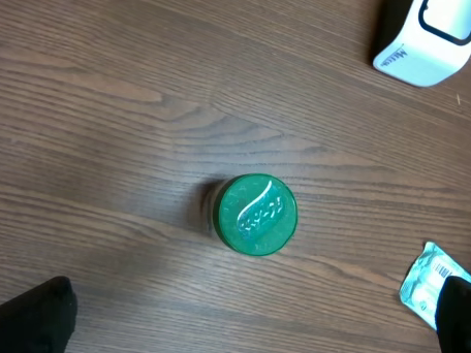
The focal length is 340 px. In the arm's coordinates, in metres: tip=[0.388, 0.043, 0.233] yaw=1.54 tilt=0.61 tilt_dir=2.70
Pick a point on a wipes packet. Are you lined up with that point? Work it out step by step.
Wipes packet: pixel (435, 266)
Going straight down, the gripper lands at: (172, 235)
Error right in the image ≈ 0.311 m
Error up in the image ≈ -0.041 m
Image right, in the arm's axes = (cos(yaw), sin(yaw)) = (cos(1.54), sin(1.54)) = (0.031, 1.000)
Image up, in the arm's axes = (-sin(yaw), cos(yaw)) = (-1.000, 0.031)
Move = error right · image right + error up · image up = 0.311 · (0.031, 1.000) + (-0.041) · (-1.000, 0.031) = (0.051, 0.310) m
Goal = tip + move = (0.388, 0.043) + (0.051, 0.310) = (0.439, 0.353) m
Length of the move = √(0.051² + 0.310²) = 0.314 m
Lined up (within 0.02 m)? 0.314 ≥ 0.02, so no
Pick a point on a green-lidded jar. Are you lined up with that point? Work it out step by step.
Green-lidded jar: pixel (253, 209)
Going straight down, the gripper lands at: (172, 235)
Error right in the image ≈ 0.054 m
Error up in the image ≈ 0.026 m
Image right, in the arm's axes = (cos(yaw), sin(yaw)) = (cos(1.54), sin(1.54)) = (0.031, 1.000)
Image up, in the arm's axes = (-sin(yaw), cos(yaw)) = (-1.000, 0.031)
Move = error right · image right + error up · image up = 0.054 · (0.031, 1.000) + 0.026 · (-1.000, 0.031) = (-0.024, 0.055) m
Goal = tip + move = (0.388, 0.043) + (-0.024, 0.055) = (0.364, 0.098) m
Length of the move = √((-0.024)² + 0.055²) = 0.060 m
Lined up (within 0.02 m)? 0.060 ≥ 0.02, so no
